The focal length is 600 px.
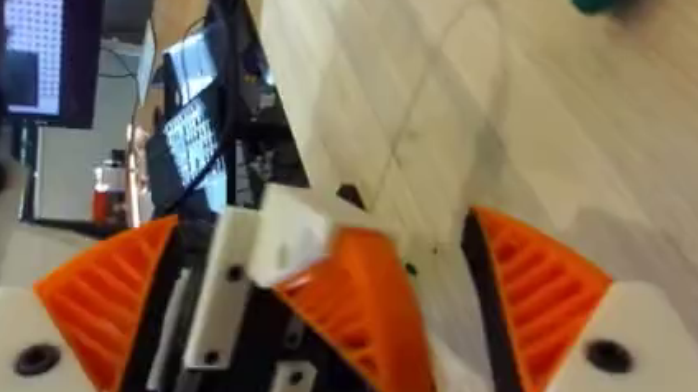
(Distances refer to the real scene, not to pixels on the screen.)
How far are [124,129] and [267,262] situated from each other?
2.434m

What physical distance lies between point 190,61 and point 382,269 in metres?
0.878

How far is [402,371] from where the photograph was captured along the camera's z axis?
0.609 ft

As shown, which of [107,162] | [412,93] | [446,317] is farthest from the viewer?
[107,162]

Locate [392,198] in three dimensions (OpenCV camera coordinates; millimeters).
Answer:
(34, 2, 479)

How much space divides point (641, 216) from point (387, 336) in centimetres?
16.6

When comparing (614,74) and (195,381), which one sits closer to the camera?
(195,381)

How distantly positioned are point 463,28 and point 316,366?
0.815 ft

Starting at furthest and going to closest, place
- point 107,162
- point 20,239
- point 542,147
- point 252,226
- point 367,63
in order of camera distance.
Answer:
point 107,162 > point 367,63 > point 542,147 > point 20,239 > point 252,226

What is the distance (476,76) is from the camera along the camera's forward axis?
39.8 cm

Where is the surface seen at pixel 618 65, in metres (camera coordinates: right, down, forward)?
(0.131, -0.064, 0.307)

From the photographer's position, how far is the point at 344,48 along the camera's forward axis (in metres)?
0.562

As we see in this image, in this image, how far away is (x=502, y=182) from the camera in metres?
0.372

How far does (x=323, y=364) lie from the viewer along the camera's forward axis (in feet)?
0.944

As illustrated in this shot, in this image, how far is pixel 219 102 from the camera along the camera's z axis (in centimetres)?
81.3

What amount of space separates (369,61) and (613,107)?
251 mm

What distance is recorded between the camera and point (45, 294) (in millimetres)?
148

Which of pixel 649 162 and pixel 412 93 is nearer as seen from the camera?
pixel 649 162

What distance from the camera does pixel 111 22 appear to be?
2438 mm

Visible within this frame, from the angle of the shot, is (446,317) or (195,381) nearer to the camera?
(195,381)

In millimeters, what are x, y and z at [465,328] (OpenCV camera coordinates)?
(74, 86, 396)

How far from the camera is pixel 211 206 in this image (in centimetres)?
91.6

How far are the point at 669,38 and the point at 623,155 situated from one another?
0.056 m
